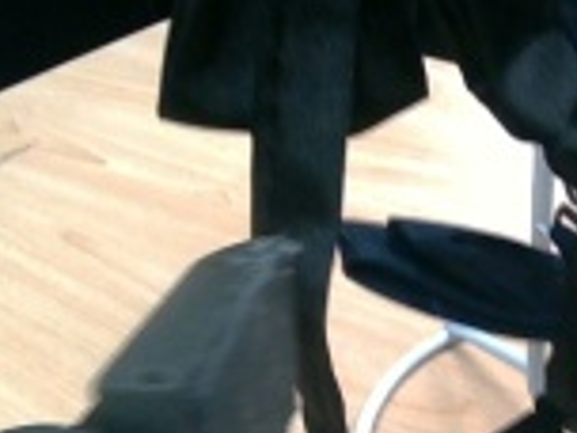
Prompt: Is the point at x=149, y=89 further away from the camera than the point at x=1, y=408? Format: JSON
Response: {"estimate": true}

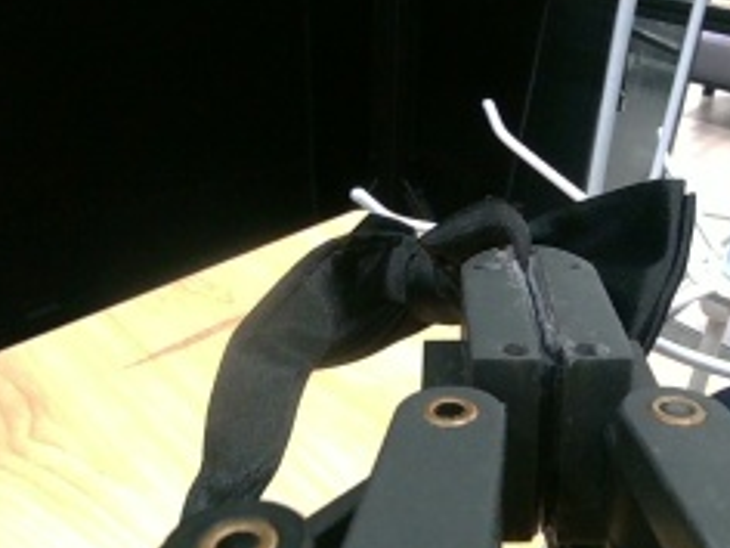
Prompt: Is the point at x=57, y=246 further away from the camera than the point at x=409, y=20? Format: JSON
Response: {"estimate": false}

